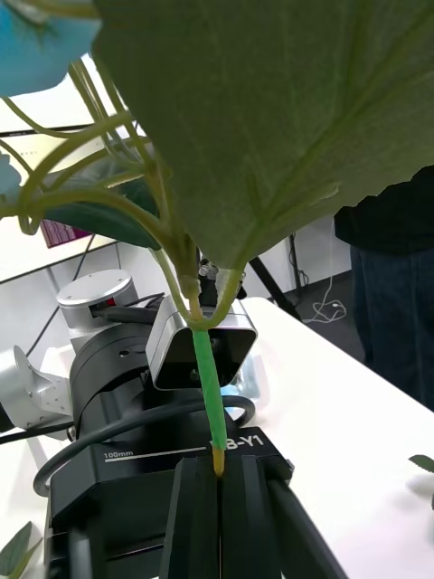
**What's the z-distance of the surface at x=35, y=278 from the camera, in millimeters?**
approx. 1901 mm

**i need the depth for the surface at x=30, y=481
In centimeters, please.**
approx. 55.6 cm

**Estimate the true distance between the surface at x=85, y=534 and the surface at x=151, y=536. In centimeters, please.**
approx. 3.5 cm

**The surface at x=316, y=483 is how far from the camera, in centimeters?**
approx. 45.2 cm

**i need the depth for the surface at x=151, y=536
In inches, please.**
approx. 6.5 in

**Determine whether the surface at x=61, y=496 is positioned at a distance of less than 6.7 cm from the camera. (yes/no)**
no

